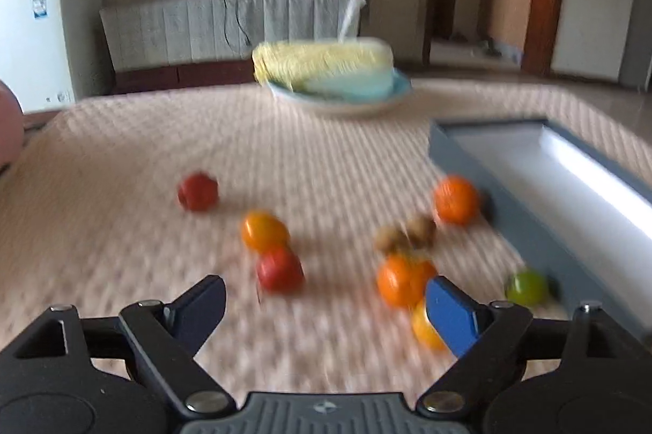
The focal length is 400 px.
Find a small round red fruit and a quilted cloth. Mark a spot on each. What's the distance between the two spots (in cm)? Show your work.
Small round red fruit: pixel (198, 190), depth ≈ 32.4 cm
Quilted cloth: pixel (84, 224), depth ≈ 30.8 cm
Difference in the image plane ≈ 11.1 cm
Depth difference = 32.4 − 30.8 = 1.6 cm
Total distance = √(difference in the image plane² + depth difference²) = √(11.1² + 1.6²) = 11.2 cm
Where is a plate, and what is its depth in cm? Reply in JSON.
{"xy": [326, 108], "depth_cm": 49.8}
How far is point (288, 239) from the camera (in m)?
0.294
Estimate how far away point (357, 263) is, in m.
0.290
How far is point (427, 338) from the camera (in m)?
0.221
